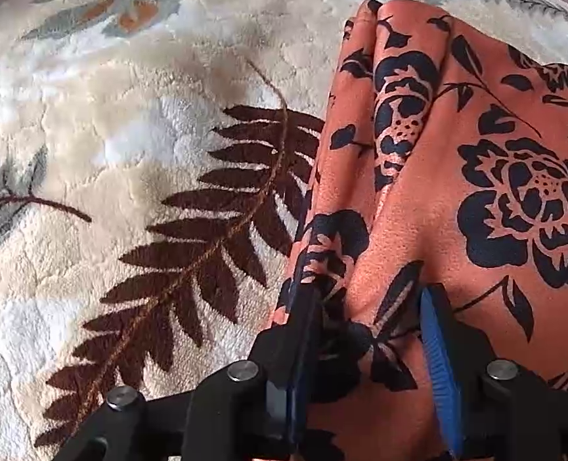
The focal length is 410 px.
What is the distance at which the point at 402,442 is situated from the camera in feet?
0.313

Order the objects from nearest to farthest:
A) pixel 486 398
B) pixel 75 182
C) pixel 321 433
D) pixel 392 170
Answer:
pixel 486 398
pixel 321 433
pixel 392 170
pixel 75 182

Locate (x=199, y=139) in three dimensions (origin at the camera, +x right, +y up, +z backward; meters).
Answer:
(-0.040, 0.041, -0.180)

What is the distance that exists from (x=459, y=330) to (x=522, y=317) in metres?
0.041

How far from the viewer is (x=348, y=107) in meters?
0.159

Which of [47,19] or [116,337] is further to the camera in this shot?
[47,19]

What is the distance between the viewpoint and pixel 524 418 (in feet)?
0.193

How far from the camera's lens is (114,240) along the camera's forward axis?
0.509ft

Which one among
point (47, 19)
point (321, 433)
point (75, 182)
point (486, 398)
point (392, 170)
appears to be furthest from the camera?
point (47, 19)

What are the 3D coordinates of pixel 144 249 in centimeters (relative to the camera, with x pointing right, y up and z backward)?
(-5.6, -0.8, -15.5)

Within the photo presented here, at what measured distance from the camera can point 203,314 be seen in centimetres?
15.0

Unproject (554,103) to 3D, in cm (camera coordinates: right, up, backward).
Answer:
(14.3, 6.7, -17.2)

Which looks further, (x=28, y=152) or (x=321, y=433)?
(x=28, y=152)

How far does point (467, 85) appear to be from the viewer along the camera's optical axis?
151 millimetres

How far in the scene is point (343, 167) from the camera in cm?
14.3

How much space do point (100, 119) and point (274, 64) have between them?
108 mm

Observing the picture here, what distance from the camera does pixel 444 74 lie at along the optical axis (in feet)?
0.494

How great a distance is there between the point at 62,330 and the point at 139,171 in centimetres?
7.4

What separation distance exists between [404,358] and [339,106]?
10.5 centimetres

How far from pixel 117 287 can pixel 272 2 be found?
217mm

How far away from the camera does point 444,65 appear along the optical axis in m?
0.153

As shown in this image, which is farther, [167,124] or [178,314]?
[167,124]

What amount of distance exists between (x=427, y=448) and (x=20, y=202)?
0.620 ft
